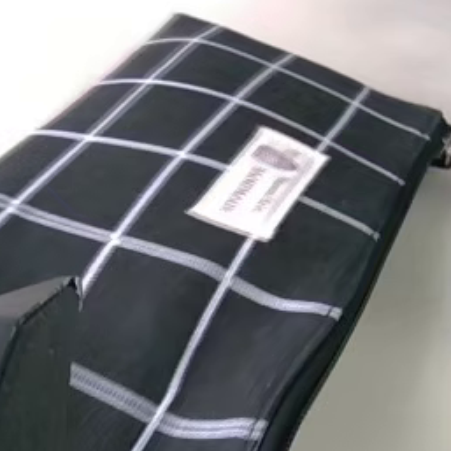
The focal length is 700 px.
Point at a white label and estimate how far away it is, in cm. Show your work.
Location: (253, 195)
Opposite edges: (229, 164), (291, 208)
Size in the image = √((291 − 229)² + (208 − 164)²) = 76 px
Actual size ≈ 2.7 cm
Depth = focal length × actual size / size in the image = 700 × 2.7 / 76 = 24.9 cm
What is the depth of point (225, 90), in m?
0.274
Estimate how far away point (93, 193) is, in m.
0.222
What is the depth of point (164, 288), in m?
0.196
